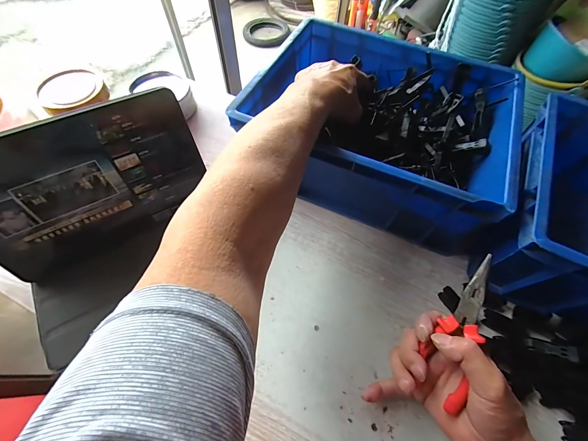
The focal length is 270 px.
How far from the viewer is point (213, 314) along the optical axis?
141 millimetres

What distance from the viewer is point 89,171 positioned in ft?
0.99

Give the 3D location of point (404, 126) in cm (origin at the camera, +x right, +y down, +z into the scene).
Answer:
(16.7, -14.1, 40.8)

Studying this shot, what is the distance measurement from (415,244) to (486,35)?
1049 mm

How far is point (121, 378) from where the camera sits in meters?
0.11

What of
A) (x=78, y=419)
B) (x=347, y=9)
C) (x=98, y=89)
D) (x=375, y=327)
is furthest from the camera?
(x=347, y=9)

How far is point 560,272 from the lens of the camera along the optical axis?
26.8 cm

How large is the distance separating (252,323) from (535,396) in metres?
0.35

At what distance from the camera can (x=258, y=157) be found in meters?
0.21

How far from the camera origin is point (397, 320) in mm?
341

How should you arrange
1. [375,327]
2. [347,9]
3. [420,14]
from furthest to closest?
1. [347,9]
2. [420,14]
3. [375,327]

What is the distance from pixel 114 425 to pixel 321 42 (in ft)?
1.74

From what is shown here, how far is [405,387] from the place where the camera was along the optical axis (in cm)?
26.7

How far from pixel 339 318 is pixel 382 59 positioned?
1.309ft

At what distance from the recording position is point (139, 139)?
0.31 meters

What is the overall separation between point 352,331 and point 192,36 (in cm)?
233.7

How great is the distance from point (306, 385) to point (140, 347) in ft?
0.78

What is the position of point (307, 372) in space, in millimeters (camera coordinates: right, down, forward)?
(16, 174, 311)

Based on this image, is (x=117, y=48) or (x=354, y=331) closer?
(x=354, y=331)

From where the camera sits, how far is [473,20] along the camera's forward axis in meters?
0.99

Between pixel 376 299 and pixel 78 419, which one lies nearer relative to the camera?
pixel 78 419

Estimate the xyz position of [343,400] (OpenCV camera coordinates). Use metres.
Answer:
(0.054, 0.197, 0.297)

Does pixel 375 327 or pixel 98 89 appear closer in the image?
pixel 375 327
